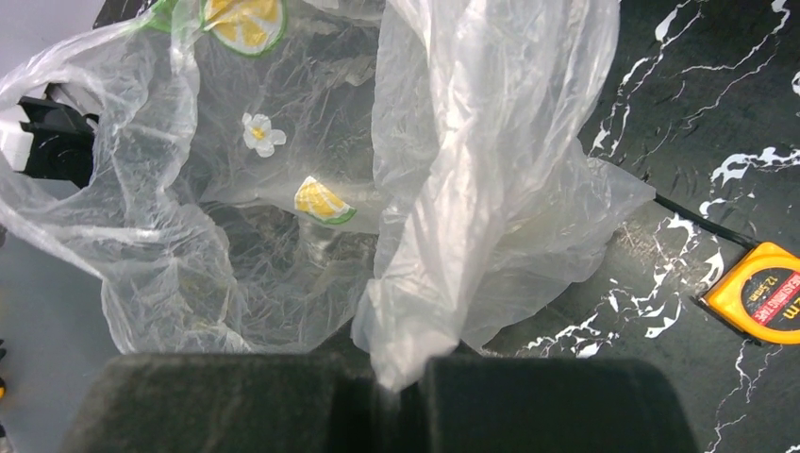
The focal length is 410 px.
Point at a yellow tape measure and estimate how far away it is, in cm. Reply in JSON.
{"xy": [754, 297], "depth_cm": 26.4}
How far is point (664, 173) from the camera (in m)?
0.31
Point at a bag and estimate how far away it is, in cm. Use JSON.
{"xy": [321, 123], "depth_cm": 32.1}
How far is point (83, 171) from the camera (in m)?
0.46
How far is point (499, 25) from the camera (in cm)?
10.2
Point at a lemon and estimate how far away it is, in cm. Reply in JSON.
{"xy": [318, 202], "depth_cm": 33.4}
